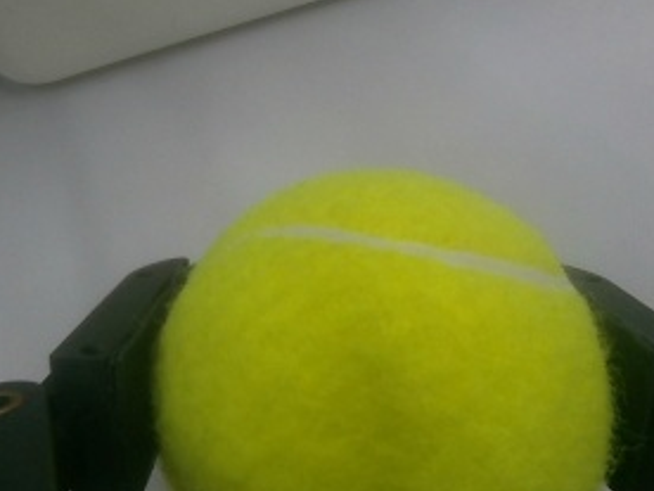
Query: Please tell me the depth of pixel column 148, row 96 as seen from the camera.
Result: 7.0 in
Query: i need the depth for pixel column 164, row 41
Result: 7.3 in
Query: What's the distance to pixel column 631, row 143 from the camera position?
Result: 6.2 in
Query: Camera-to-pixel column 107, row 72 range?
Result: 7.4 in
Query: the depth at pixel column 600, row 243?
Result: 5.4 in
